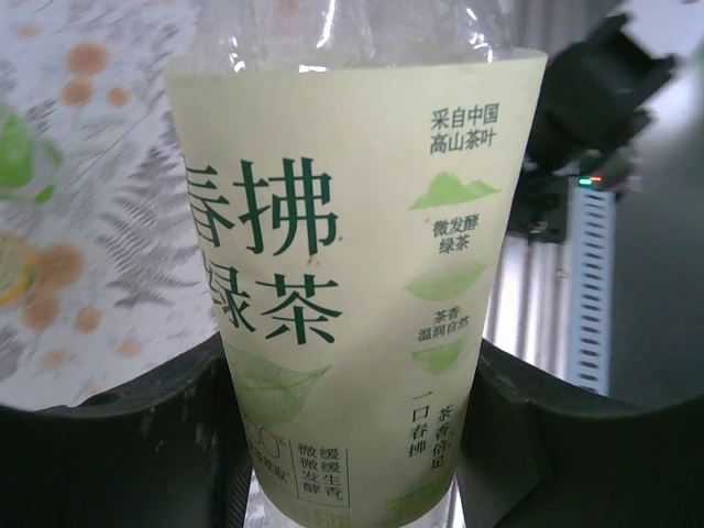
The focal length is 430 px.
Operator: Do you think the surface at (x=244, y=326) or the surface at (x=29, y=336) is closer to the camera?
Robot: surface at (x=244, y=326)
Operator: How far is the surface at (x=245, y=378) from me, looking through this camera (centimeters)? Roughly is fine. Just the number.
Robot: 8
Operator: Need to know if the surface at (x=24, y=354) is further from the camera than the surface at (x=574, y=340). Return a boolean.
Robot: False
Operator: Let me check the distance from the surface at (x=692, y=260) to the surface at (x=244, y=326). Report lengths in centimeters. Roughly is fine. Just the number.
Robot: 53
